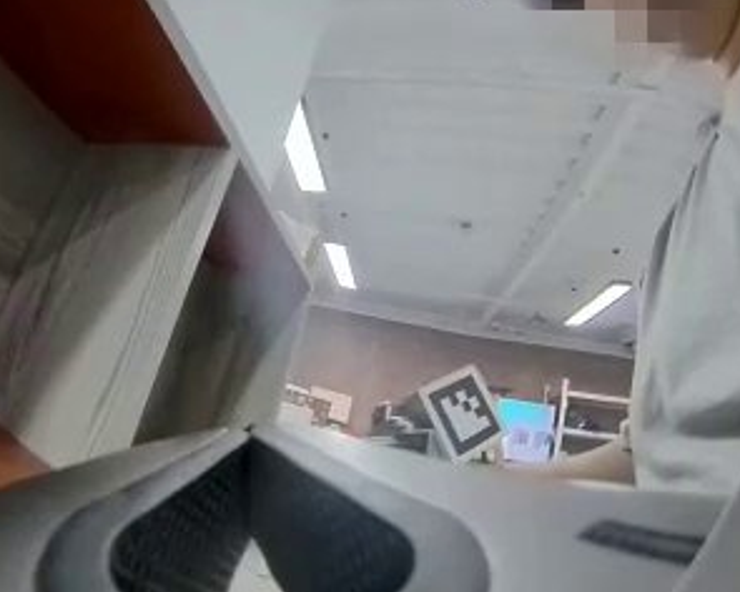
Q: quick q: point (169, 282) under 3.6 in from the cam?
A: No.
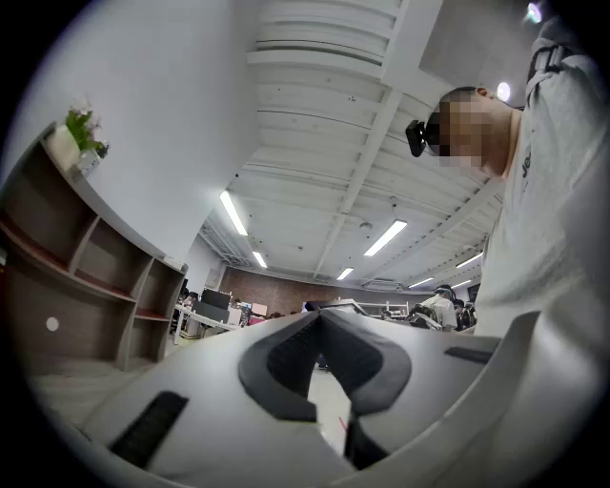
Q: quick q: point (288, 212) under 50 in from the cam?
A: No.
